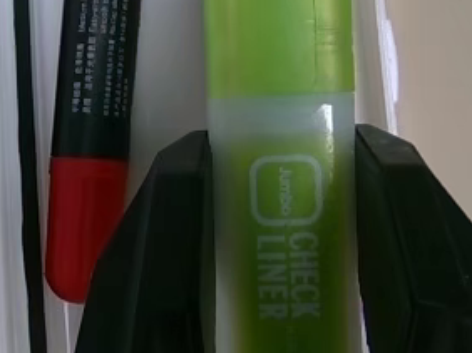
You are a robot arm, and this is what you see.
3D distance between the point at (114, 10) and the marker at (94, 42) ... 0.3 inches
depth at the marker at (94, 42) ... 5.8 inches
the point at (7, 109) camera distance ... 5.9 inches
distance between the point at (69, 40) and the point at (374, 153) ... 3.1 inches
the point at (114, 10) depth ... 5.8 inches
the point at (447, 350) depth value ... 3.0 inches
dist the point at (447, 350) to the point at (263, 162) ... 1.7 inches
